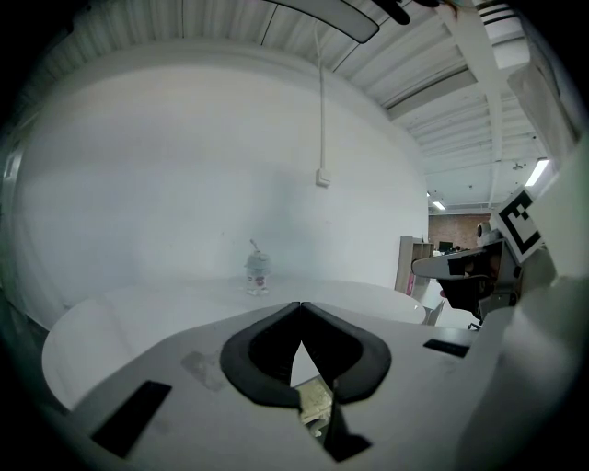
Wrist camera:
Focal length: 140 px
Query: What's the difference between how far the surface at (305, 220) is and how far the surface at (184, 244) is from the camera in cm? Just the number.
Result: 23.0
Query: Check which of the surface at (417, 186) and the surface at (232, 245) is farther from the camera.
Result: surface at (417, 186)
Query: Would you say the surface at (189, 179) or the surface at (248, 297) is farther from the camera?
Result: surface at (189, 179)
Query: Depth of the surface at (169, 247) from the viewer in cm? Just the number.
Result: 48.1
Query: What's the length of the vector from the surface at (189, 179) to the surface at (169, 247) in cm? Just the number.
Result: 30.9
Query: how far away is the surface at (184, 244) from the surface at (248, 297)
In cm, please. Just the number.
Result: 37.3
